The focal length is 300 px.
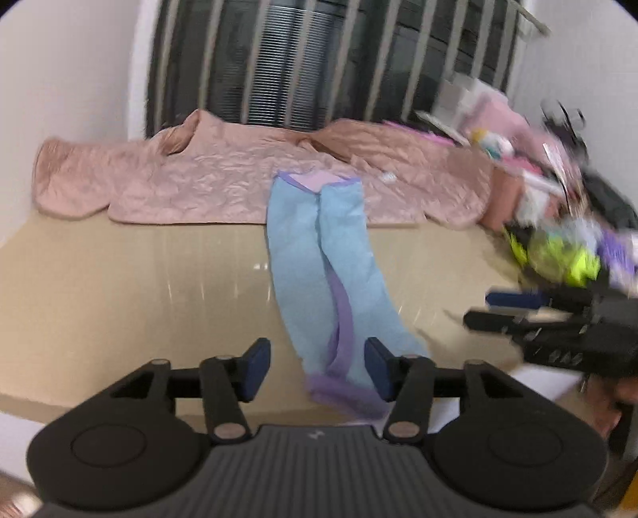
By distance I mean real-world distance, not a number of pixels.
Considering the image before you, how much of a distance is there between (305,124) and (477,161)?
0.599 meters

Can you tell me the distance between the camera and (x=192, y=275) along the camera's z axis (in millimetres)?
285

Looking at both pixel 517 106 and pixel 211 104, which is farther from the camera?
pixel 517 106

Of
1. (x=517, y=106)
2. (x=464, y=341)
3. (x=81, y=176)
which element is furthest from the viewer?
(x=517, y=106)

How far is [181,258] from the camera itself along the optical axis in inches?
11.94

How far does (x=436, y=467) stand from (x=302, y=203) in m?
0.416

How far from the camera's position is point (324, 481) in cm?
4.4

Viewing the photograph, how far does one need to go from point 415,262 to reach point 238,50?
79.5cm

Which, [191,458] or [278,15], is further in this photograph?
[278,15]

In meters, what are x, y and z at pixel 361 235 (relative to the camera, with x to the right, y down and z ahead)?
(0.058, -0.047, 0.392)

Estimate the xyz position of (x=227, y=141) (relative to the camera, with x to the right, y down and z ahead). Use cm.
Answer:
(-24.8, -35.4, 73.9)

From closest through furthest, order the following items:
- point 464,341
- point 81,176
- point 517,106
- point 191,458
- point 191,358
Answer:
1. point 191,458
2. point 191,358
3. point 464,341
4. point 81,176
5. point 517,106

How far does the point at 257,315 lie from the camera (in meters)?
0.257

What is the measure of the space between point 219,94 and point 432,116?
2.305ft

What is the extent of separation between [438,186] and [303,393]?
606 mm

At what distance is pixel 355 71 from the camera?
86.9cm

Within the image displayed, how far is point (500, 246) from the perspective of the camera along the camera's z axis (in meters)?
0.504

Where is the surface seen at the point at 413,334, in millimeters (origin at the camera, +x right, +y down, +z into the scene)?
(91, 61, 271)

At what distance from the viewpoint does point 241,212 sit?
1.313ft

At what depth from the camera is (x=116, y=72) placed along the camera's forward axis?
1.816ft

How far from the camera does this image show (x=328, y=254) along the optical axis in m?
0.338

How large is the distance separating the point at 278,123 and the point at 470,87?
633 mm
